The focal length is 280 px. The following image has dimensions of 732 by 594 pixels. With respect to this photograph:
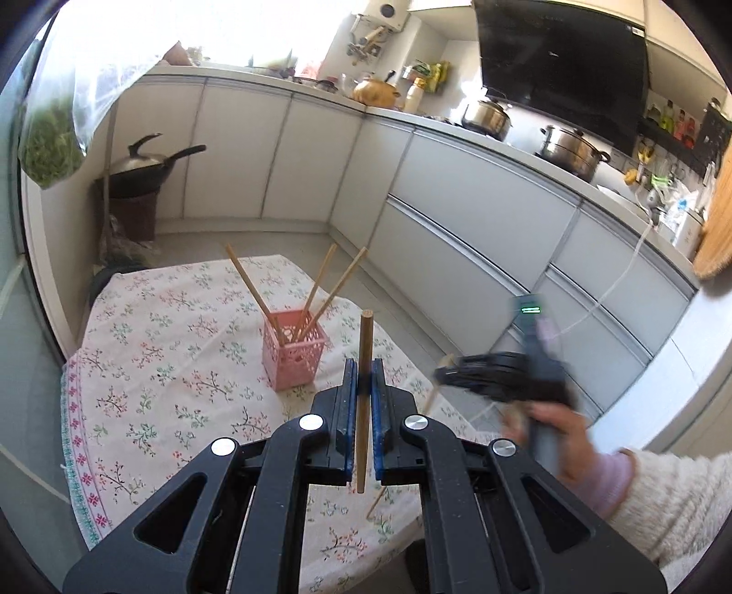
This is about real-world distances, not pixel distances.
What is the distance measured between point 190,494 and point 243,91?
4.273ft

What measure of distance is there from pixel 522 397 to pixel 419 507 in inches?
9.10

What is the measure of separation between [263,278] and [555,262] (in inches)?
30.37

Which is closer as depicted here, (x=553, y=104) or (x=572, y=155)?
(x=572, y=155)

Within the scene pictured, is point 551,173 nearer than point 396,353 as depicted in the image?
No

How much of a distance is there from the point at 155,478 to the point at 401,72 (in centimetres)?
203.8

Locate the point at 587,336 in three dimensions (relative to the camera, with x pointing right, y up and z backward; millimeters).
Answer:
(608, -105, -596)

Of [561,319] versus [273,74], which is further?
[273,74]

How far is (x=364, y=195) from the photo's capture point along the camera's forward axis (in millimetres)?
1296

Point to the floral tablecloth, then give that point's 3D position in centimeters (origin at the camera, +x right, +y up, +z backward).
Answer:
(151,366), at (-33.0, -10.4, -33.3)

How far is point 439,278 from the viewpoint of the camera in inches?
39.67

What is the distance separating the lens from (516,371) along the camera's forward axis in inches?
8.37

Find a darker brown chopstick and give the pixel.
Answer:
(365, 402)

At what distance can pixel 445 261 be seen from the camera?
981mm

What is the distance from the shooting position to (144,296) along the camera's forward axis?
41.9 centimetres

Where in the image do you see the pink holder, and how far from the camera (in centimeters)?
(294,350), 36.2 centimeters

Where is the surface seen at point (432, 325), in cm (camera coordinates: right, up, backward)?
(25.9, -10.4, -107.9)

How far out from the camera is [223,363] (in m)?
0.400

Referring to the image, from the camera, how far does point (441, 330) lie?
1022 mm

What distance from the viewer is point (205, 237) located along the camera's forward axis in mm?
1158
